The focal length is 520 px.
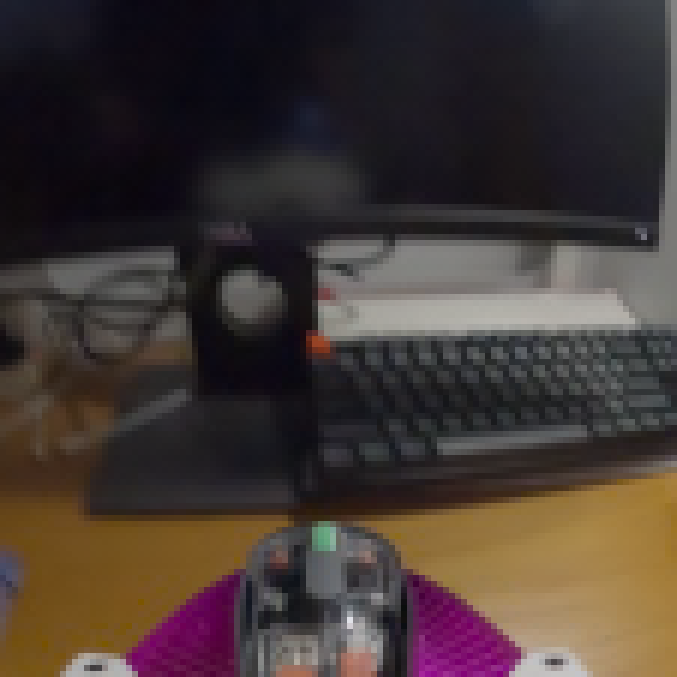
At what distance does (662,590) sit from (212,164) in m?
0.381

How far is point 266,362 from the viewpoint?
0.426 metres

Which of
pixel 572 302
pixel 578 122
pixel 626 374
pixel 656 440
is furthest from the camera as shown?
pixel 572 302

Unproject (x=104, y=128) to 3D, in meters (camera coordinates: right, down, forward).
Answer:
(-0.124, -0.115, 0.246)

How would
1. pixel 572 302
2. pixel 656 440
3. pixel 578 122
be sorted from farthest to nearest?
pixel 572 302 > pixel 656 440 > pixel 578 122

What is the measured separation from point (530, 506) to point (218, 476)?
22.6cm

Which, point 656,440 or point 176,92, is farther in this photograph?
point 656,440

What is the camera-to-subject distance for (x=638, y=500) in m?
0.346

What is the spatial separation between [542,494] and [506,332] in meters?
0.134

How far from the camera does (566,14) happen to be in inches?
9.52

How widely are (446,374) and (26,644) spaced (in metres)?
0.341

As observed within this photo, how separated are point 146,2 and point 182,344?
37.9 cm

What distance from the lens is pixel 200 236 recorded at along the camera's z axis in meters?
0.280

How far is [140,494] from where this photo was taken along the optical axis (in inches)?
13.39

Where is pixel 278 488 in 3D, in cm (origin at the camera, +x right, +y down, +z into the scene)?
(-4.1, 10.2, 34.9)

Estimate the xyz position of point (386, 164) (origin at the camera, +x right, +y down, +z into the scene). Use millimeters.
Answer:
(26, -95, 275)

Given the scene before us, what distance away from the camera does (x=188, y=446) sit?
38.6 cm

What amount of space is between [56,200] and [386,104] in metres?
0.189

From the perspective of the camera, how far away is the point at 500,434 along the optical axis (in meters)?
0.340

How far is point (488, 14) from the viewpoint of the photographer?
24.1 cm

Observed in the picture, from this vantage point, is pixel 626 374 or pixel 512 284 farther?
pixel 512 284

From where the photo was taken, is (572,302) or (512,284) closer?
(572,302)

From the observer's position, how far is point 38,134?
0.240 meters
